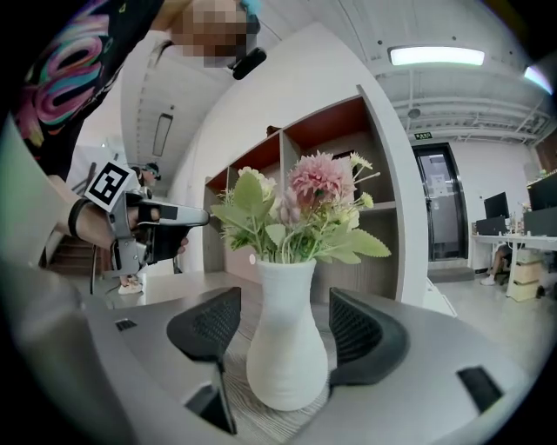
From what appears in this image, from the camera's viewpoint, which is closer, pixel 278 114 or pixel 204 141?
pixel 278 114

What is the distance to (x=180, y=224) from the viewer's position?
0.526ft

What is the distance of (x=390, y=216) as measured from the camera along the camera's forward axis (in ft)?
0.902

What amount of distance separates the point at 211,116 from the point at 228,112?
78.8cm

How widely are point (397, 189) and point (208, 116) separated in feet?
9.030

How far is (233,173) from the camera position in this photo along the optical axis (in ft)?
1.883

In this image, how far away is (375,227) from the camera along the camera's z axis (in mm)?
301

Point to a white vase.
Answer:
[285,348]

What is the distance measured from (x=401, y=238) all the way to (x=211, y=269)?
0.972m

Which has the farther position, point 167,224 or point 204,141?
point 204,141

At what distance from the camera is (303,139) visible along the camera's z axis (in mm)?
397

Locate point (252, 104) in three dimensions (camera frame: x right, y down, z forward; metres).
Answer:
(-0.203, -0.905, 0.790)

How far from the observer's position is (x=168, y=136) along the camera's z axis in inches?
82.00

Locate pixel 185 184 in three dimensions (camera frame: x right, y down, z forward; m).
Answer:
(-1.657, -0.683, 1.988)

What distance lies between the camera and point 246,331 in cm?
24.9

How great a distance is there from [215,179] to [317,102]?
65.0cm

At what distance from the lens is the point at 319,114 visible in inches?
11.35

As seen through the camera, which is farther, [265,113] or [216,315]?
[265,113]
